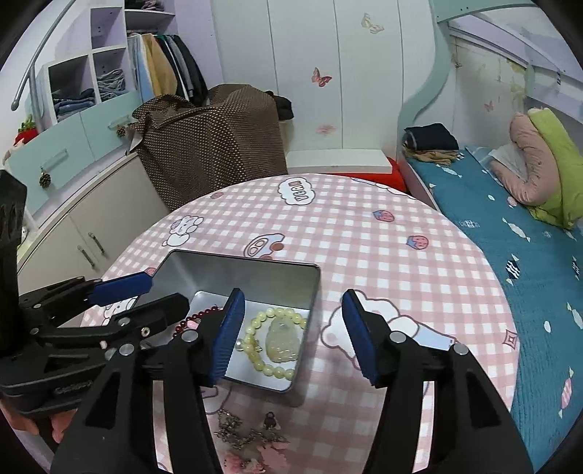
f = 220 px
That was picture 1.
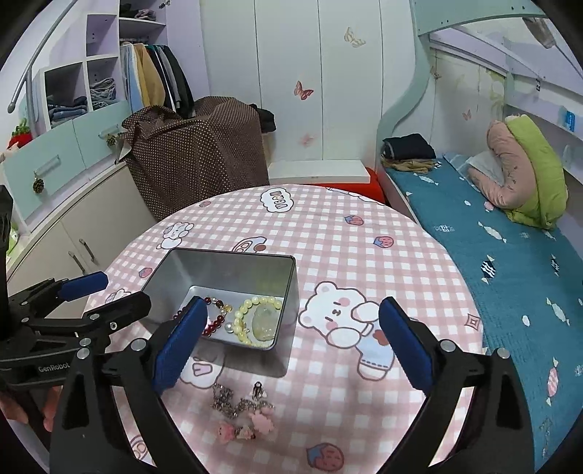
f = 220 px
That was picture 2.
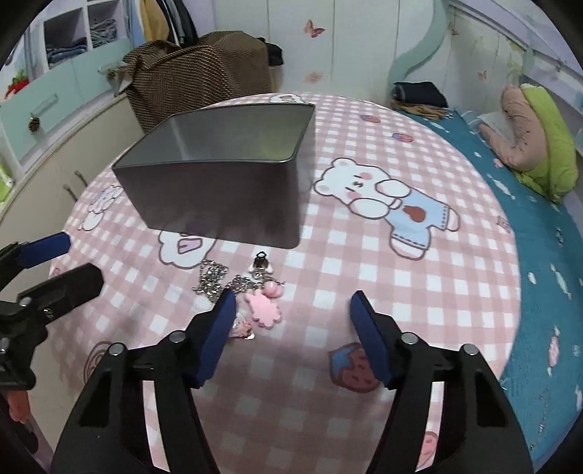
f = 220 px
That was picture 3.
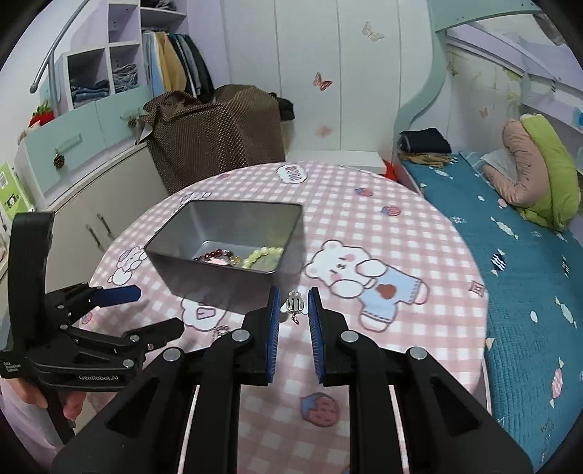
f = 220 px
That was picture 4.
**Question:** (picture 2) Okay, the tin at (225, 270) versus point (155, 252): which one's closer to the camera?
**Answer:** The tin at (225, 270)

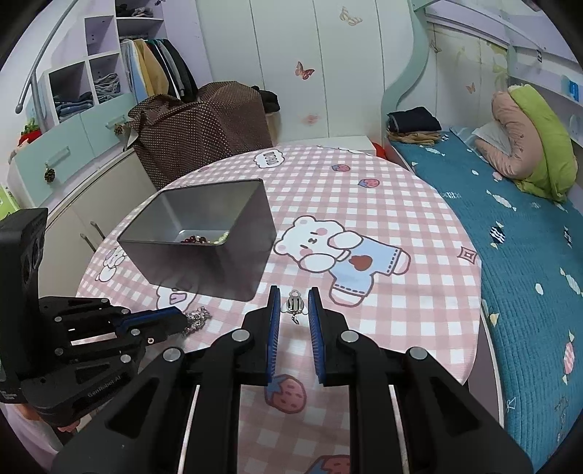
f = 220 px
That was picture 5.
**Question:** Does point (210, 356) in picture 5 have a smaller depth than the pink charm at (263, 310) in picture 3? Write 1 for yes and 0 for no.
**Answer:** 1

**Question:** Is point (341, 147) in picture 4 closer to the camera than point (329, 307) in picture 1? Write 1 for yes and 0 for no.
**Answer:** 0

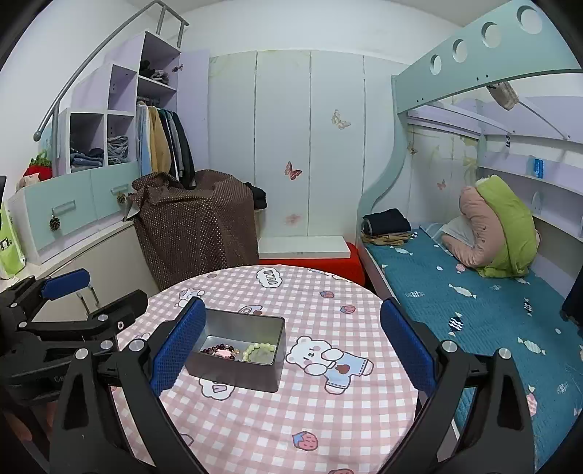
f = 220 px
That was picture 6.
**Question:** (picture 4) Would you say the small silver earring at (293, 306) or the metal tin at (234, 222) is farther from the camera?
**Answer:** The metal tin

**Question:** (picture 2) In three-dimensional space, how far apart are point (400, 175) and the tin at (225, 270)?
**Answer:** About 47.4 inches

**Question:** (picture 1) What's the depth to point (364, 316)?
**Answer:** About 3.5 inches

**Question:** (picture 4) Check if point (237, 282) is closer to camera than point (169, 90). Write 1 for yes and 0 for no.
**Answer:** 1

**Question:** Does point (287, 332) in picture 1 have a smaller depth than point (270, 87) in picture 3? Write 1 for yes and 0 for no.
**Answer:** 1

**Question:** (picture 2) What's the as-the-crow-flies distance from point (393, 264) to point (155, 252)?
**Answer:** About 14.7 inches

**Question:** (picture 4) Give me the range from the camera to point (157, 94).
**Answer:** About 32.9 inches

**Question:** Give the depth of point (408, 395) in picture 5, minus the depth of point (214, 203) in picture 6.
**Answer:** -34.4 inches

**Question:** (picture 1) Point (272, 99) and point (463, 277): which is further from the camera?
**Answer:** Point (272, 99)

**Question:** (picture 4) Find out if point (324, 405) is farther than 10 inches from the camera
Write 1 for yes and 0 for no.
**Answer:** 0

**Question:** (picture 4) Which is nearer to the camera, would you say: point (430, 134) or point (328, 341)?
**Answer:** Point (328, 341)

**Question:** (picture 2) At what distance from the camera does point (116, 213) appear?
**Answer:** About 29.2 inches

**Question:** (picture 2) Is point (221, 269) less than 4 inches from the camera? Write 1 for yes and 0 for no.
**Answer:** 0

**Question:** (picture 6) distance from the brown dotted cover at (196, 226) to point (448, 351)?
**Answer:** About 38.0 inches

